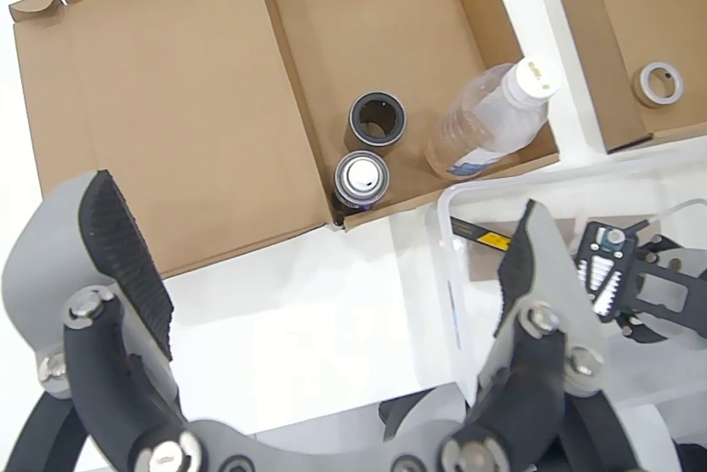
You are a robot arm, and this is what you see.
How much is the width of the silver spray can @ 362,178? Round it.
4 cm
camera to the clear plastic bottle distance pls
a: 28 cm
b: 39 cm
a
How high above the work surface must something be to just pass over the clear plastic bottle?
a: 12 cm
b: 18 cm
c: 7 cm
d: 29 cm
b
